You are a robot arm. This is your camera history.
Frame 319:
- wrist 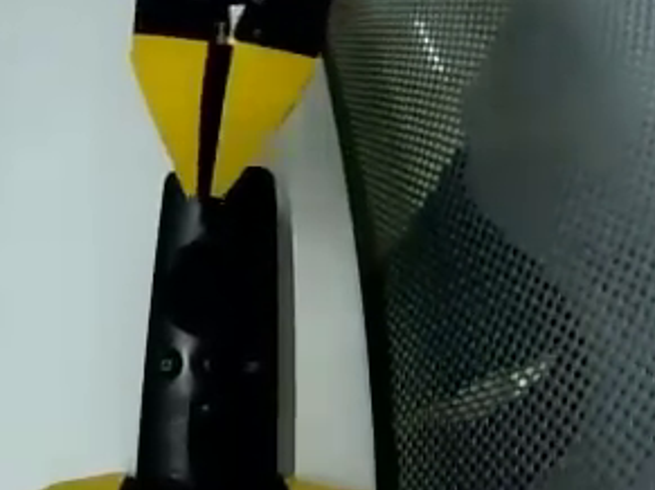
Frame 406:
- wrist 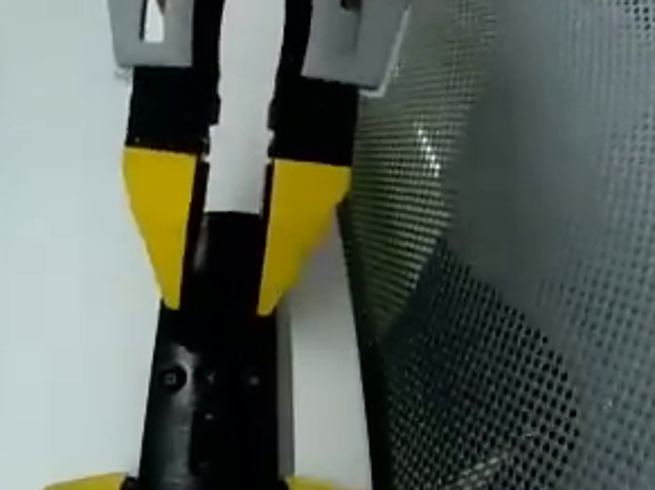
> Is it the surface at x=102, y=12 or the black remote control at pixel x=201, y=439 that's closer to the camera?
The black remote control at pixel x=201, y=439 is in front.
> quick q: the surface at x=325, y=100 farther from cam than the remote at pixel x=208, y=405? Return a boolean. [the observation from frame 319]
true
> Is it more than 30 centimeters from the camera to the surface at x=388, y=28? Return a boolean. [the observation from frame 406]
false
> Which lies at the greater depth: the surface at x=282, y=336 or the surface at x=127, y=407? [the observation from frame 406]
the surface at x=282, y=336
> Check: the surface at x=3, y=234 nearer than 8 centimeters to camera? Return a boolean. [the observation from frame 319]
false
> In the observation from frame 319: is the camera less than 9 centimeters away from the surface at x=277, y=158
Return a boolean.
false
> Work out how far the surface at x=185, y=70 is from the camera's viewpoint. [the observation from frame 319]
Maybe 11.3 centimeters.
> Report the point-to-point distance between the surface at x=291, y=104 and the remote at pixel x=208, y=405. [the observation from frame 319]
8.1 centimeters
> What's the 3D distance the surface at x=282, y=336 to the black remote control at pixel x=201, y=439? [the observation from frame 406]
Somewhere around 5.7 centimeters.
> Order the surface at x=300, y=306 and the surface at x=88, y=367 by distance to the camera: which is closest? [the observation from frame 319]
The surface at x=88, y=367 sits closer.
